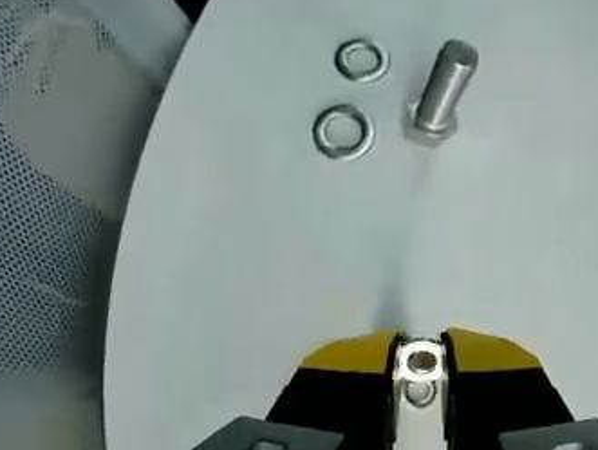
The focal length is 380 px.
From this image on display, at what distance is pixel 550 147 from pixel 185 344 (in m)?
0.249

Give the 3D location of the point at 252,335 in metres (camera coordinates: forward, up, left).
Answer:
(0.192, -0.056, 0.026)

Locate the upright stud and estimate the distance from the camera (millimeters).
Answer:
(439,89), 169 millimeters

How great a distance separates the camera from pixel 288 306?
0.194 metres

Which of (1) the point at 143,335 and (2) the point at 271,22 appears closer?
(1) the point at 143,335

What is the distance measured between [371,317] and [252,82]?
0.159 m

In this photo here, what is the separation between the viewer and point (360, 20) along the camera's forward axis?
242mm

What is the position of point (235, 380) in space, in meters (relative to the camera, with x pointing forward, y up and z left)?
(0.186, -0.080, 0.036)

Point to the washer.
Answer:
[418, 360]

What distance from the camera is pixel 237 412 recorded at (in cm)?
18.1

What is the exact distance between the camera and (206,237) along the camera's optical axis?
0.208 m

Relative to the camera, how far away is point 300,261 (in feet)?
0.656

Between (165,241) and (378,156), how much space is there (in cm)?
13.2

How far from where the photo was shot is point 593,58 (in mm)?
220

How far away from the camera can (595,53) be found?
0.728 feet

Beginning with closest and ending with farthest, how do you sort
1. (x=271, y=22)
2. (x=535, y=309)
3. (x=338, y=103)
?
(x=535, y=309) → (x=338, y=103) → (x=271, y=22)

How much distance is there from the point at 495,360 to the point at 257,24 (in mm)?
255

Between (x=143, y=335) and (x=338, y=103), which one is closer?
(x=143, y=335)

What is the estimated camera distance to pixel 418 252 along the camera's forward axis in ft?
0.640
